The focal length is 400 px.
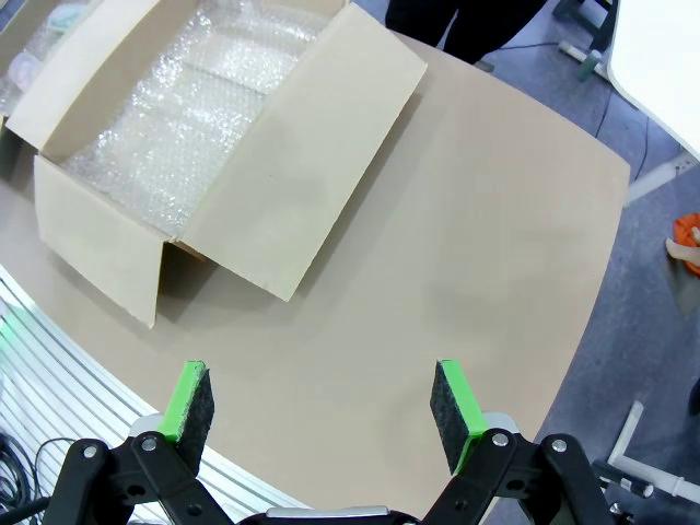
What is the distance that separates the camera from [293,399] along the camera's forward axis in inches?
16.60

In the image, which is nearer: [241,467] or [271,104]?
[271,104]

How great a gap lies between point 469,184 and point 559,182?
12.9cm

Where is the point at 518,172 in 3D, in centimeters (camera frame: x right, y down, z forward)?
(21.4, -12.5, 46.4)

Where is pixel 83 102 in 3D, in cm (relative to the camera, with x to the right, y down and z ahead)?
(-33.4, -21.0, 38.3)

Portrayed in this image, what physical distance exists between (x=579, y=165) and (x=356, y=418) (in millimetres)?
436

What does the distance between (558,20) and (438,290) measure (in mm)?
1968

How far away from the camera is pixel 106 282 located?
0.37 m

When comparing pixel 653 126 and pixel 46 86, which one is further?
pixel 653 126

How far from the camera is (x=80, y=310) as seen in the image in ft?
1.44

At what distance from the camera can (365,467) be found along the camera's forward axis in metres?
0.41

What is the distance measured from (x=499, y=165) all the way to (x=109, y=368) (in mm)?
556

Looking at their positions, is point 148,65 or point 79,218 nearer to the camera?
point 79,218

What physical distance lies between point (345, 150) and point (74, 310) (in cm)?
40.9

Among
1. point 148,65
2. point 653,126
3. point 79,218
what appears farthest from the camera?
point 653,126

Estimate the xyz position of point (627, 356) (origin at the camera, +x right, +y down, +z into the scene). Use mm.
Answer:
(1075, 332, 1253)

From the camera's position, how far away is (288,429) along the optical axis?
1.365ft

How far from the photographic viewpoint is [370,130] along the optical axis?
430 millimetres

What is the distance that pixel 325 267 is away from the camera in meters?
0.45

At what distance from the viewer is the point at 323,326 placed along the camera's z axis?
435 mm

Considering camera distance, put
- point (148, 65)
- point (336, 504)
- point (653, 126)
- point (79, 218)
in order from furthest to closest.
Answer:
1. point (653, 126)
2. point (148, 65)
3. point (336, 504)
4. point (79, 218)

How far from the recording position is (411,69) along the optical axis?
1.481 feet

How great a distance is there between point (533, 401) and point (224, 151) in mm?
484
